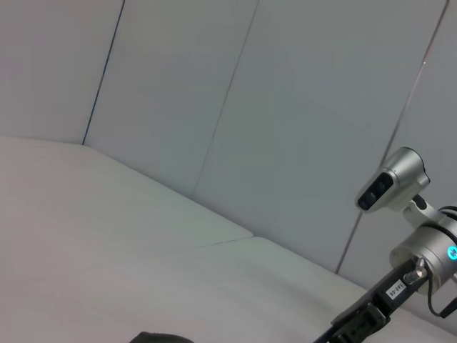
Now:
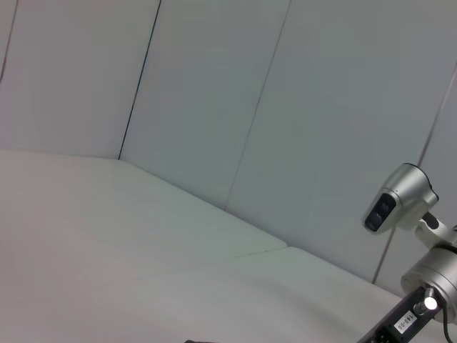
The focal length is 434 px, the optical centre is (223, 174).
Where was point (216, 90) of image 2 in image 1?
[185, 76]
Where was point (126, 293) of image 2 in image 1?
[83, 282]
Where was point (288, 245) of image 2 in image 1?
[254, 235]
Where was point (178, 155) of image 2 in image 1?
[145, 142]
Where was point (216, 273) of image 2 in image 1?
[180, 262]
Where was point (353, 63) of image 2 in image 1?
[322, 54]
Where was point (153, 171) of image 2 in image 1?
[118, 158]
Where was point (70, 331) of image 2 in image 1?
[20, 322]
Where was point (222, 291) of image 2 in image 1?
[185, 281]
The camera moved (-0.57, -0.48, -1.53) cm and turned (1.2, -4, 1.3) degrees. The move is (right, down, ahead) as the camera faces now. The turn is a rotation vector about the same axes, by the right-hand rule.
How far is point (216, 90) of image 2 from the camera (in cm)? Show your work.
Match in image 1: (185, 76)
Lens distortion: small
Corrected for the turn = (185, 76) rotated by (-1.2, 4, -1.3) degrees = (213, 86)
Parallax in y = 86 - 90 = -4 px, too small to triangulate
Estimated depth: about 109.9 cm
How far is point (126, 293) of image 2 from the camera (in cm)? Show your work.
Match in image 1: (83, 282)
Lens distortion: small
Corrected for the turn = (83, 282) rotated by (-1.2, 4, -1.3) degrees = (118, 292)
Parallax in x = 118 - 126 = -8 px, too small to triangulate
Estimated depth: about 52.4 cm
